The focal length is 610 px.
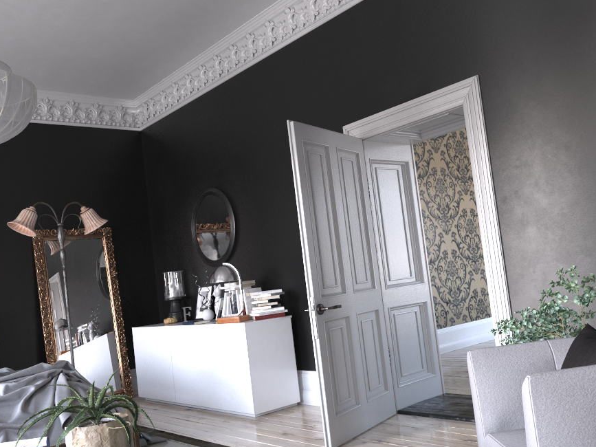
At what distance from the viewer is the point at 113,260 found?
25.9 ft

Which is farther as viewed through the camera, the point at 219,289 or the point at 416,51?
the point at 219,289

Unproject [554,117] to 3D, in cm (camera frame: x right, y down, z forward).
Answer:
(168, -69, 401)

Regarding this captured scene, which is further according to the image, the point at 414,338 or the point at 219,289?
the point at 219,289

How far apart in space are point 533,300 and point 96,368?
538cm

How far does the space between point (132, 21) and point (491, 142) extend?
3.69 m

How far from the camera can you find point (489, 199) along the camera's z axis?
171 inches

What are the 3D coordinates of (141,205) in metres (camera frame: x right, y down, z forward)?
(-2.13, -0.25, 8.33)

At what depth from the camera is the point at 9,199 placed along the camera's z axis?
7255mm

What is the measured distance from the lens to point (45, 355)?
23.7 feet

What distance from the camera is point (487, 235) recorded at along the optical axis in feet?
14.4

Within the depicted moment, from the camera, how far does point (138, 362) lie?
7307 mm

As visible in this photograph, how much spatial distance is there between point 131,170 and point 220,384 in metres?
3.62

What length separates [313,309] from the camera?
4.32 m

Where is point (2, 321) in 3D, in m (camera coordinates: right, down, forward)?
(-3.40, 1.13, 6.99)

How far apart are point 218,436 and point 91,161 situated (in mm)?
4394

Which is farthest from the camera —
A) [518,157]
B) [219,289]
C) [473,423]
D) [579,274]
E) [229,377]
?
[219,289]

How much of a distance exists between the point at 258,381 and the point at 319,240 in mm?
1801

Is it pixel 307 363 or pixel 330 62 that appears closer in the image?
pixel 330 62

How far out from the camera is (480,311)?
906cm

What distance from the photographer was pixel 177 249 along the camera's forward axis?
782 cm

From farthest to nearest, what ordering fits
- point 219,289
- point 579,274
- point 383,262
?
point 219,289 → point 383,262 → point 579,274

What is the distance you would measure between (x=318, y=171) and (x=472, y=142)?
116 cm
